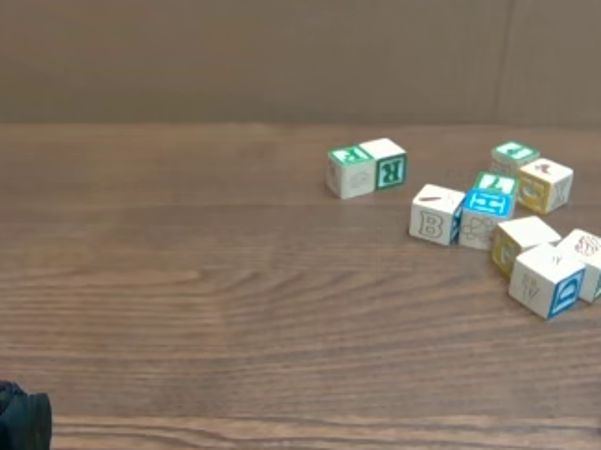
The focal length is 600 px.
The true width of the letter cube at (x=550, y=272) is 42 mm.
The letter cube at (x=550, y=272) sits 347 mm from the camera.
